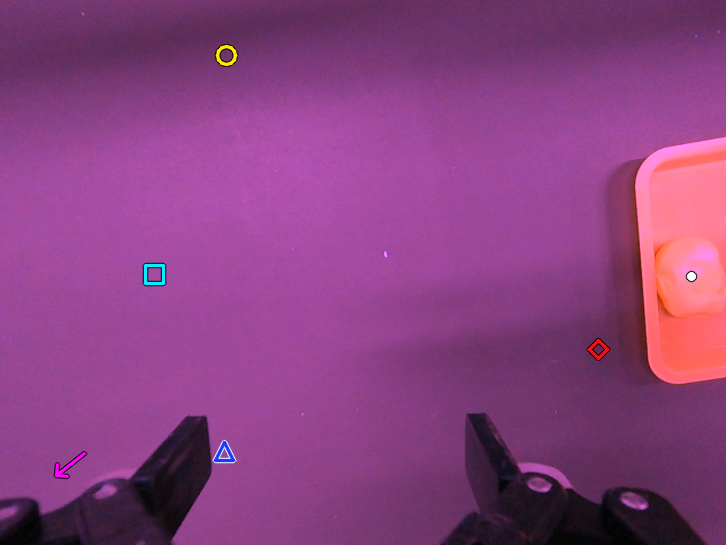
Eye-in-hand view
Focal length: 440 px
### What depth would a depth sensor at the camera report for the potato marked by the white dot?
45 centimeters

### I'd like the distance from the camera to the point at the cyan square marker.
51 centimeters

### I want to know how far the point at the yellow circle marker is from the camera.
48 centimeters

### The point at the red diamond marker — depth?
52 centimeters

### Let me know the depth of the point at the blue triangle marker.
55 centimeters

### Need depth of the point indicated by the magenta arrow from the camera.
55 centimeters

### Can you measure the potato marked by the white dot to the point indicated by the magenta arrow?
78 centimeters

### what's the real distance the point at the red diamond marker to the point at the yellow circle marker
54 centimeters

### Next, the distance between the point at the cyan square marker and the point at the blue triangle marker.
23 centimeters

